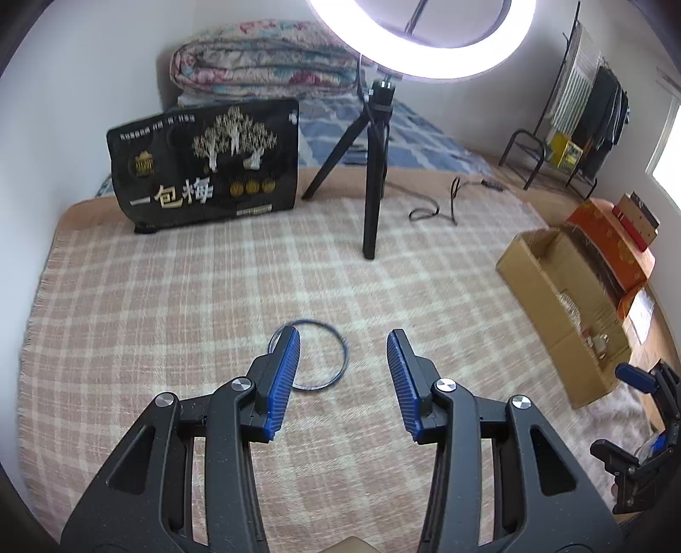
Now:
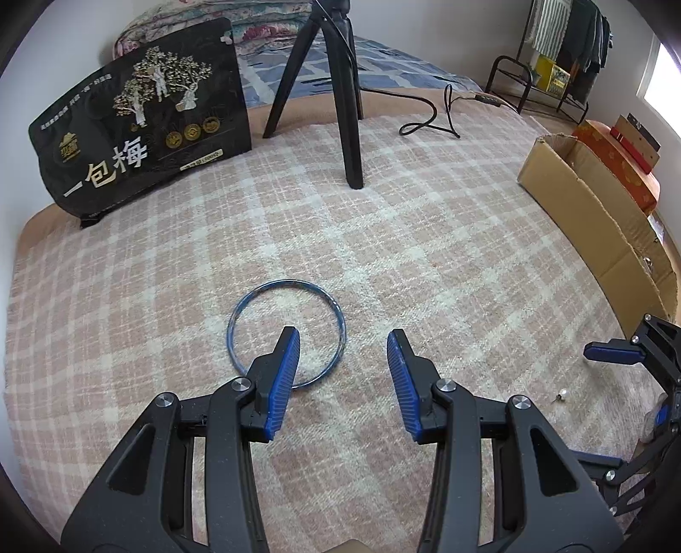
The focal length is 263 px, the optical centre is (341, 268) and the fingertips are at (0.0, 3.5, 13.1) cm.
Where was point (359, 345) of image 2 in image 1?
[355, 369]
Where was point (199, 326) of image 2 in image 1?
[247, 339]
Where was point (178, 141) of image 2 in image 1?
[240, 191]
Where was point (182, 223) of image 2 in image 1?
[236, 259]
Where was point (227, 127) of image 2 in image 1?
[279, 189]
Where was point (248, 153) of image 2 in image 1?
[291, 212]
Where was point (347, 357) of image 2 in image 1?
[346, 376]
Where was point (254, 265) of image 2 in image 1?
[292, 305]
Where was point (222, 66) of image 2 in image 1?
[286, 140]
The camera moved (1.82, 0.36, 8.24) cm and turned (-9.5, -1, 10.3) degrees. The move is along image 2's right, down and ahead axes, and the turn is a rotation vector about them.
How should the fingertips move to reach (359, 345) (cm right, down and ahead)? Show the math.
Same point in image 1: (355, 369)
Lens distortion: too large to triangulate
Estimated depth ≈ 14.5 cm
Right of the camera ≈ 1.0 cm
Down from the camera ≈ 4.4 cm
Offset = (right, down, depth) - fingertips = (1.0, 4.4, 14.5) - (0.0, 3.5, 13.1) = (1.0, 0.9, 1.4) cm
Between the fingers? maybe
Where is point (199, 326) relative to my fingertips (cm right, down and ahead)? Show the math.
Same point in image 1: (247, 339)
Lens distortion: too large to triangulate
Estimated depth ≈ 14.4 cm
Right of the camera ≈ -8.9 cm
Down from the camera ≈ 3.6 cm
Offset = (right, down, depth) - fingertips = (-8.9, 3.6, 14.4) - (0.0, 3.5, 13.1) = (-8.9, 0.1, 1.3) cm
Between the fingers? no
